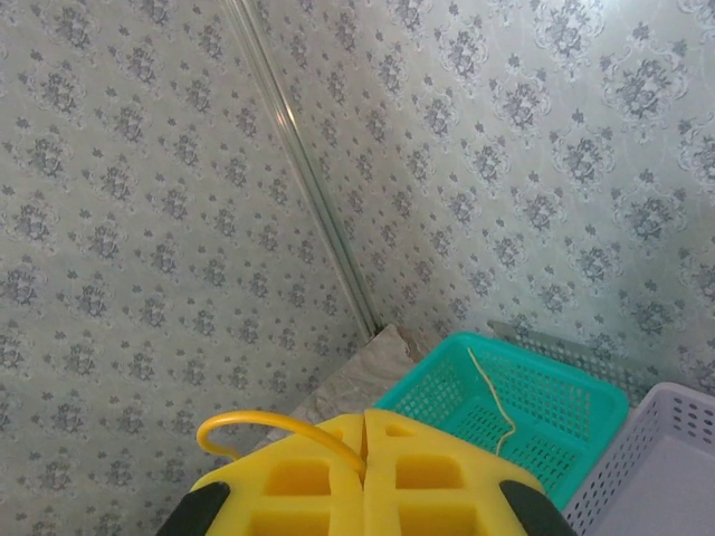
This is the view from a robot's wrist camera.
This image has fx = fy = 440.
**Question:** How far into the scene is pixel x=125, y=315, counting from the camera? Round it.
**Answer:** 66 centimetres

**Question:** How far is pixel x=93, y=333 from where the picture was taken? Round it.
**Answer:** 63 centimetres

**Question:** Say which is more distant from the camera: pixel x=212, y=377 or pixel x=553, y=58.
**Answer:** pixel x=212, y=377

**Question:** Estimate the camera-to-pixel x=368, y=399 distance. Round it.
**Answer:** 77 centimetres

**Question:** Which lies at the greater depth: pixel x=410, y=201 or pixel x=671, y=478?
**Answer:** pixel x=410, y=201

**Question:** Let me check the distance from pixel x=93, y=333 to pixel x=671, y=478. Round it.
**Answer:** 77 centimetres

